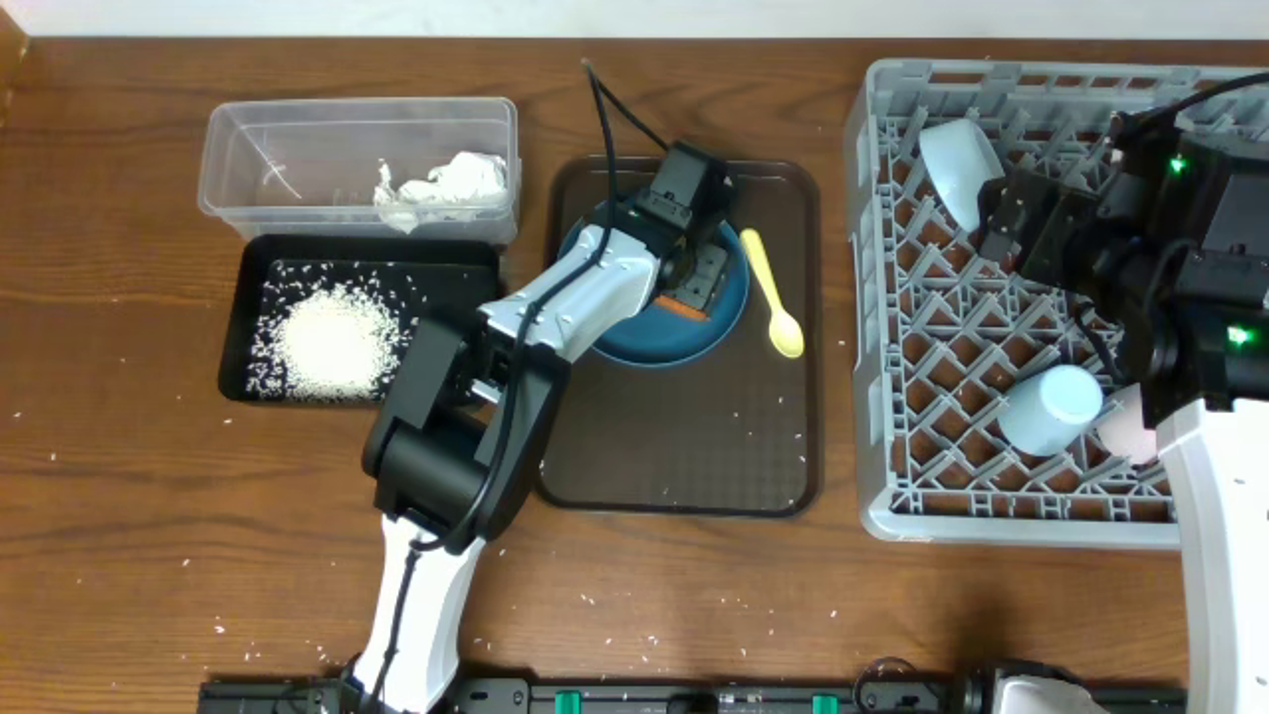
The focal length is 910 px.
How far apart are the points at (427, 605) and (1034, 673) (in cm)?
45.6
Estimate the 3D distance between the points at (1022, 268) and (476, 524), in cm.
40.4
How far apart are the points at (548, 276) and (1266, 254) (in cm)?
41.7
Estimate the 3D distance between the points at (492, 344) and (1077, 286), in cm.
39.4
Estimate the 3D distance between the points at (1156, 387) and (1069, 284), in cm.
15.7
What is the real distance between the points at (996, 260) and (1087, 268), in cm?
6.8
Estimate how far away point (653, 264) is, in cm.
66.7
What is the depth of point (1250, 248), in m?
0.490
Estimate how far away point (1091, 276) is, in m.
0.591
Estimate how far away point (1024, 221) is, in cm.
62.9
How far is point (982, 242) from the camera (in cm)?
64.4
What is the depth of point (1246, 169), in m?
0.475
